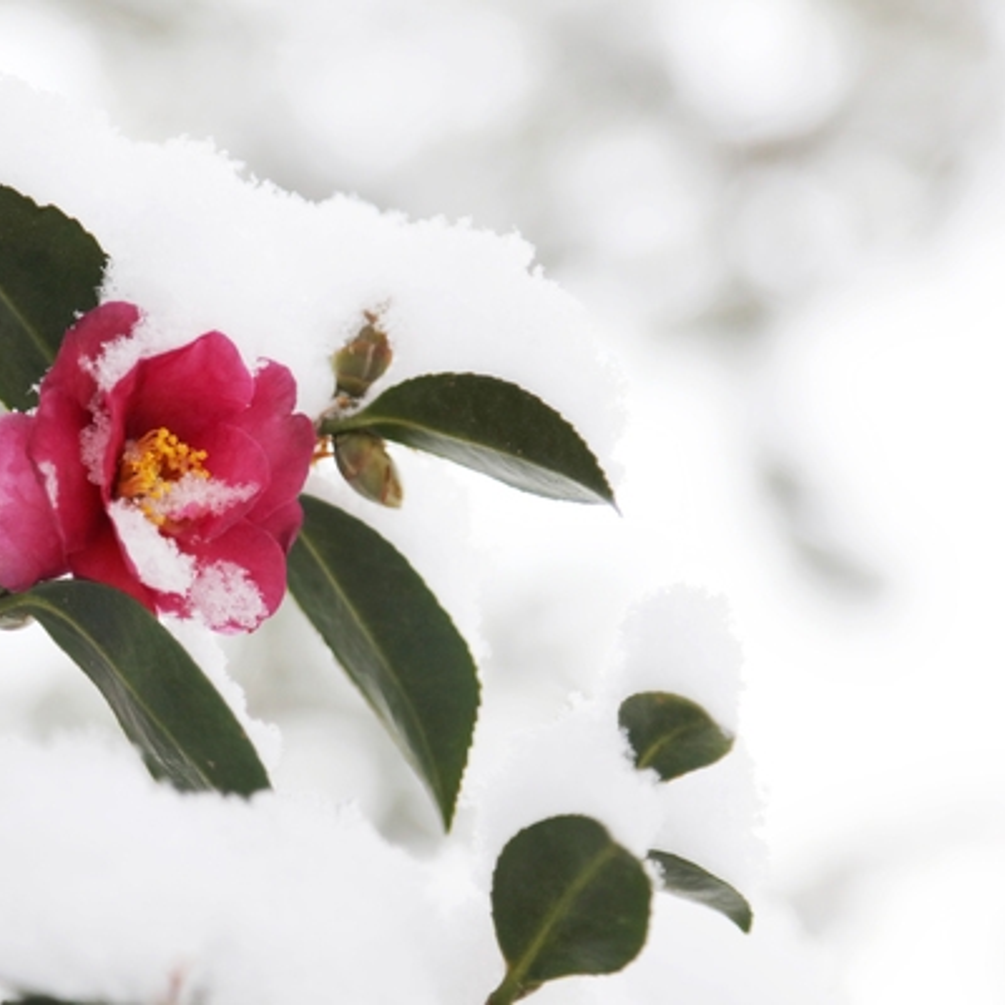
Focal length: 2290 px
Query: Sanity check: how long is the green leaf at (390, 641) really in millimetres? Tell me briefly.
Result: Approximately 63 mm.
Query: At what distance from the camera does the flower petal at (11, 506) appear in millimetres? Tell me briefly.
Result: Close to 352 mm.
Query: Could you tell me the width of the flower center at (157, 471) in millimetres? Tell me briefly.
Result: Something like 13 mm.
